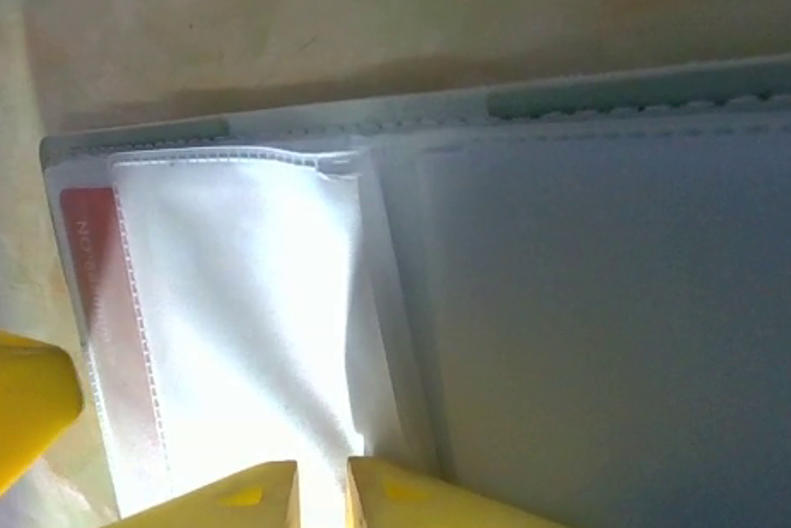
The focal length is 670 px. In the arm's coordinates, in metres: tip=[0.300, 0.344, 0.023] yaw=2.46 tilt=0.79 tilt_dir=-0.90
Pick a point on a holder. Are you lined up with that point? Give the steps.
Holder: pixel (650, 298)
Spot straight below the gripper: (347, 474)
Error right in the picture ≈ 0.037 m
Error up in the picture ≈ 0.037 m
Picture right, in the arm's axes = (cos(yaw), sin(yaw)) = (cos(2.46), sin(2.46)) = (-0.777, 0.630)
Picture up, in the arm's axes = (-sin(yaw), cos(yaw)) = (-0.630, -0.777)
Move = error right × picture right + error up × picture up = 0.037 × (-0.777, 0.630) + 0.037 × (-0.630, -0.777) = (-0.052, -0.005) m
Goal = tip + move = (0.300, 0.344) + (-0.052, -0.005) = (0.248, 0.339) m
Distance to move = √((-0.052)² + (-0.005)²) = 0.052 m
Lined up (within 0.02 m)? 0.052 ≥ 0.02, so no
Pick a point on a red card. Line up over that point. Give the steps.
Red card: pixel (89, 226)
Spot straight below the gripper: (347, 474)
Error right in the picture ≈ -0.065 m
Error up in the picture ≈ 0.027 m
Picture right, in the arm's axes = (cos(yaw), sin(yaw)) = (cos(2.46), sin(2.46)) = (-0.777, 0.630)
Picture up, in the arm's axes = (-sin(yaw), cos(yaw)) = (-0.630, -0.777)
Move = error right × picture right + error up × picture up = -0.065 × (-0.777, 0.630) + 0.027 × (-0.630, -0.777) = (0.033, -0.062) m
Goal = tip + move = (0.300, 0.344) + (0.033, -0.062) = (0.333, 0.282) m
Distance to move = √(0.033² + (-0.062)²) = 0.070 m
Already lined up (within 0.02 m)? 0.070 ≥ 0.02, so no
